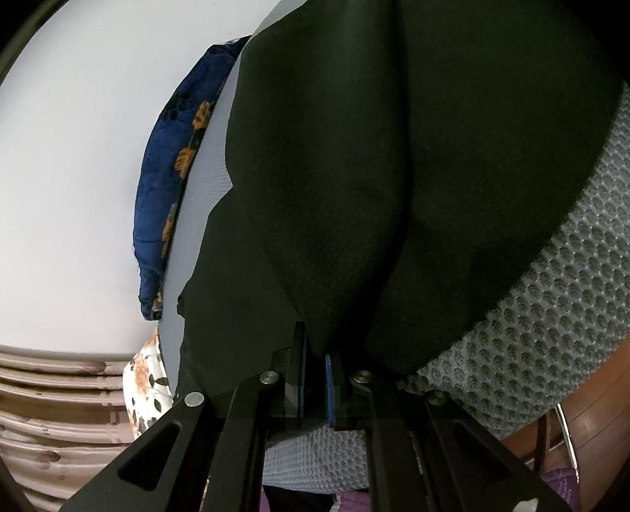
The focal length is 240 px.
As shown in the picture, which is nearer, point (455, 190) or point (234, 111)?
point (455, 190)

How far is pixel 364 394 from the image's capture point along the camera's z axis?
69 mm

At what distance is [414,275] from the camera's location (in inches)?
3.43

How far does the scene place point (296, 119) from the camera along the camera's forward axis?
109 millimetres

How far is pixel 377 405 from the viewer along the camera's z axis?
2.38 inches

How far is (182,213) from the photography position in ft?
1.538

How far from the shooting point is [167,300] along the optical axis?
1.906 ft

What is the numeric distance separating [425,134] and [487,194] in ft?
0.114

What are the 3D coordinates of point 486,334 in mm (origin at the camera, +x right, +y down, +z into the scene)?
(65, 27, 70)

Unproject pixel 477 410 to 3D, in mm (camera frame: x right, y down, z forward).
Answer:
(65, 59, 66)

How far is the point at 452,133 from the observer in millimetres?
72

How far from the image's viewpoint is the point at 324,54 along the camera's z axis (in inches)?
3.76

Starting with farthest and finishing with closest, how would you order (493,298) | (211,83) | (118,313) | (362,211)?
(118,313), (211,83), (362,211), (493,298)

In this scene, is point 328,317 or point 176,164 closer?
point 328,317

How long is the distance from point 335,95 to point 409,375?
13.1 centimetres

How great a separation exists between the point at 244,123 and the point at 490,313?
0.489ft

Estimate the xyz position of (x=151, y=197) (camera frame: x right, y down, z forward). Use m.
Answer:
(-0.366, -0.146, 0.441)

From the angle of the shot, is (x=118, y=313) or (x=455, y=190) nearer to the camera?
(x=455, y=190)

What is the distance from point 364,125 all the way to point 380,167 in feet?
0.067

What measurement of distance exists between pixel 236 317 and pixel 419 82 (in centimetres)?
19.2

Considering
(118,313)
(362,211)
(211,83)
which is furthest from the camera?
(118,313)

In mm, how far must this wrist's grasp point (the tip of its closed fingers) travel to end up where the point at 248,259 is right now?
74

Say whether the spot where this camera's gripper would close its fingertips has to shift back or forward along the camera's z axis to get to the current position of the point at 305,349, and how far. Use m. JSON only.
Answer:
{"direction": "back", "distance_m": 0.036}

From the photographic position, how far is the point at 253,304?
0.535 feet

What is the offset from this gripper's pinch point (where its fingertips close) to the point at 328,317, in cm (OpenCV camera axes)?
(0.5, -1.4, -3.5)

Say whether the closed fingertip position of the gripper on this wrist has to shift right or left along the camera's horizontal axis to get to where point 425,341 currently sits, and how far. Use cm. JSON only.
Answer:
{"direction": "right", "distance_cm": 4.2}

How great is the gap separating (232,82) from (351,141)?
15.57 inches
